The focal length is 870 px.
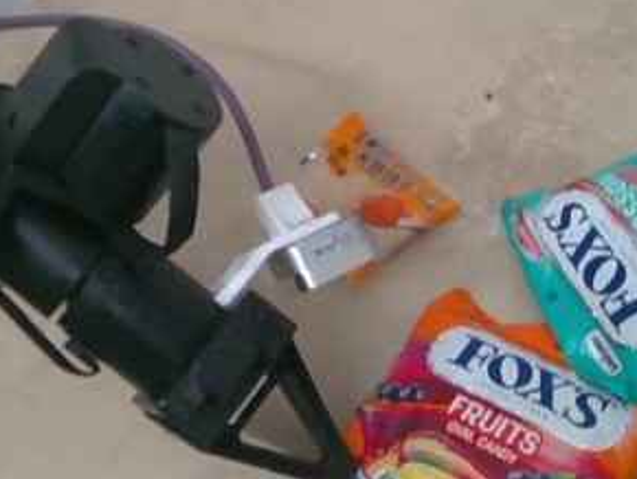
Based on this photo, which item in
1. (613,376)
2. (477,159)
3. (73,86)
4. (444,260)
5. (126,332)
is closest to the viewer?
(73,86)

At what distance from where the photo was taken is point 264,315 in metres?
0.37

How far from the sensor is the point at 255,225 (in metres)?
0.55

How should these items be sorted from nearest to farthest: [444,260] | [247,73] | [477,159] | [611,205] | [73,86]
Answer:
[73,86], [611,205], [444,260], [477,159], [247,73]

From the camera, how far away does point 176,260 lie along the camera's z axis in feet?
1.84

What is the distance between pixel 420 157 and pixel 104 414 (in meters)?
0.25

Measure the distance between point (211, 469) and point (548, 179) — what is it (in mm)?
250

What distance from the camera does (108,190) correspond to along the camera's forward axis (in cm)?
34.9

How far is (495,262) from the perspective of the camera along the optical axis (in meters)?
0.48

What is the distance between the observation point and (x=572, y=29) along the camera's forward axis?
1.849ft

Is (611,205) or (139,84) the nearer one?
(139,84)

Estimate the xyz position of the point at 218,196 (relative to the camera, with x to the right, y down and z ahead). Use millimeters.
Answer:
(-67, -28, 581)

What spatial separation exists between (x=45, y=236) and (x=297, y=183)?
0.22 metres

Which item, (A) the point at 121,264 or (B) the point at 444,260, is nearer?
(A) the point at 121,264

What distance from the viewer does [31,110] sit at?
331 mm

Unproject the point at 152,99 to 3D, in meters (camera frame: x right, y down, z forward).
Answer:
(-0.063, -0.053, 0.331)

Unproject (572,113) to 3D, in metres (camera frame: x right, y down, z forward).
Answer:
(0.150, -0.074, 0.524)

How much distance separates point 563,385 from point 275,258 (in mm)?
146

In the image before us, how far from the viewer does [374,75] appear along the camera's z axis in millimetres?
600

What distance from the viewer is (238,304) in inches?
14.60

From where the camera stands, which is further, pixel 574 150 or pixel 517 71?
pixel 517 71

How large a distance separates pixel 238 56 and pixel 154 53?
0.31 m

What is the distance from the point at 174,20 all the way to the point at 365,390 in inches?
15.39
